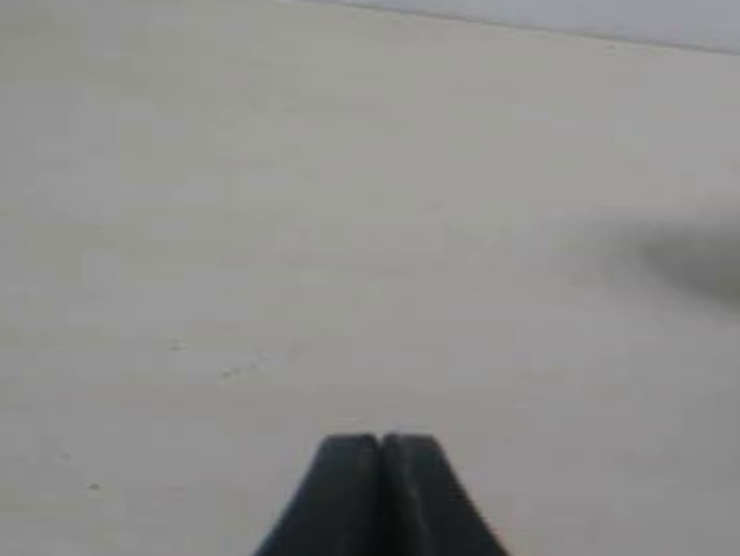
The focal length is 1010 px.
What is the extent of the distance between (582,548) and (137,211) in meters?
0.238

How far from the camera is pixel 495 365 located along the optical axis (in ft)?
1.315

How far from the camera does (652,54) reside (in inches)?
25.94

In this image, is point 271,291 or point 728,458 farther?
point 271,291

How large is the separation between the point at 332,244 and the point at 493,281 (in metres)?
0.073

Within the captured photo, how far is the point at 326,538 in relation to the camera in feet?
0.299

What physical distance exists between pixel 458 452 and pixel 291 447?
5.9 cm

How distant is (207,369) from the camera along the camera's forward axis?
14.88 inches

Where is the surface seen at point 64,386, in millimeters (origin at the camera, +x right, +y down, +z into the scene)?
(-108, 38, 363)

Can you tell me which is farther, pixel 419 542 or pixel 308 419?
pixel 308 419

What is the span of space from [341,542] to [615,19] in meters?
0.632

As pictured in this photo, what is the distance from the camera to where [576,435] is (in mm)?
376

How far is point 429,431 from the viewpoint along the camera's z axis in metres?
0.369

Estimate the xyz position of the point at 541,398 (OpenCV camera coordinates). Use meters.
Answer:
(0.066, 0.046, 0.390)

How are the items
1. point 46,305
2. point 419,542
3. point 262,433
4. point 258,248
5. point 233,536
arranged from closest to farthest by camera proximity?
point 419,542, point 233,536, point 262,433, point 46,305, point 258,248

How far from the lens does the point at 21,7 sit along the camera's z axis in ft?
1.936

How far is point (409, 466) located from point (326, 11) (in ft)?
1.875

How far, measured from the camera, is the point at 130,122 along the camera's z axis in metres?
0.508

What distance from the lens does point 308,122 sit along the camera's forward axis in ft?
1.742

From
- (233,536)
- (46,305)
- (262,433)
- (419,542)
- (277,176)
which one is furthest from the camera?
(277,176)

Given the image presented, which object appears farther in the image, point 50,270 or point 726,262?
point 726,262

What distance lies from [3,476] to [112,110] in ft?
0.780

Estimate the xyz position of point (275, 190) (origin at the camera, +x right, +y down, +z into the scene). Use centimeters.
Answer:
(-4.5, -4.1, 47.7)
